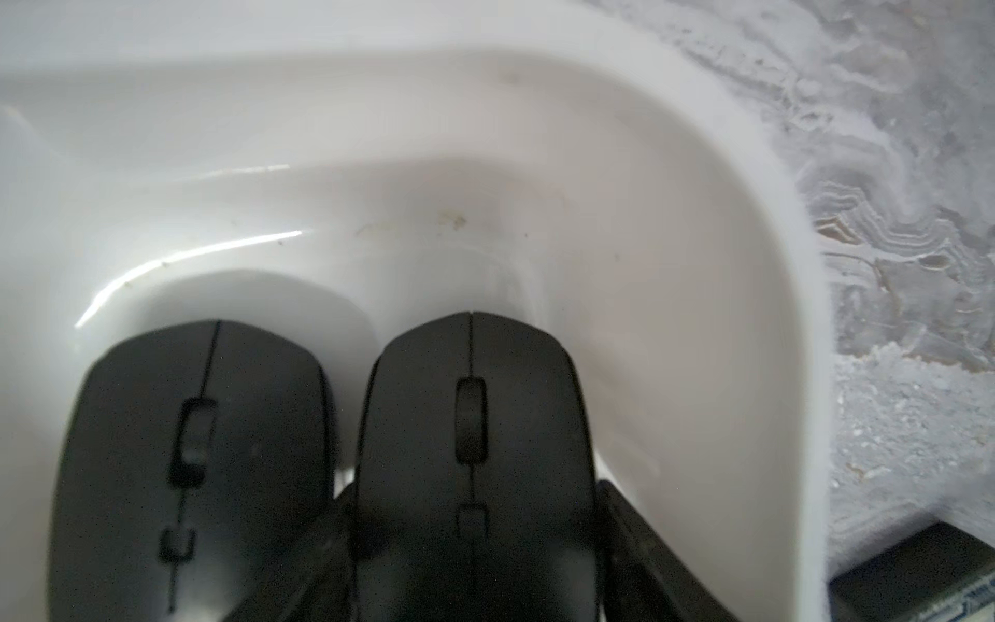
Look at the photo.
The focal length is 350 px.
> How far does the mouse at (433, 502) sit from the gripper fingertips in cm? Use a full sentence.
From the fingertips, the distance to the mouse at (433, 502) comes to 2.1 cm.
